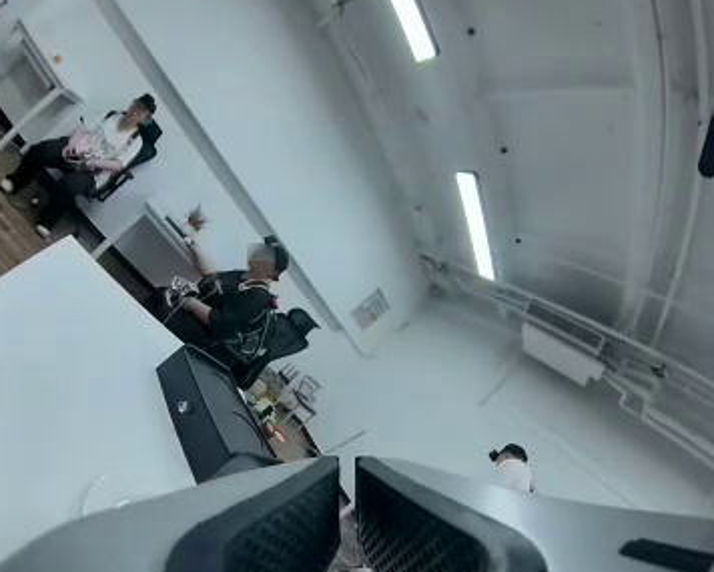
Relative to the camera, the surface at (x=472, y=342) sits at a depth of 370.5 cm.
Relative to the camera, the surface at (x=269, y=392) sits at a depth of 321.2 cm.
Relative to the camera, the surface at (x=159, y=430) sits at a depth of 34.1 cm.
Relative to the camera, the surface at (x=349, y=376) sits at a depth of 402.6 cm.
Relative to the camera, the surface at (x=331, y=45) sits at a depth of 260.8 cm.
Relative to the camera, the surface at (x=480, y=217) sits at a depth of 240.3 cm.
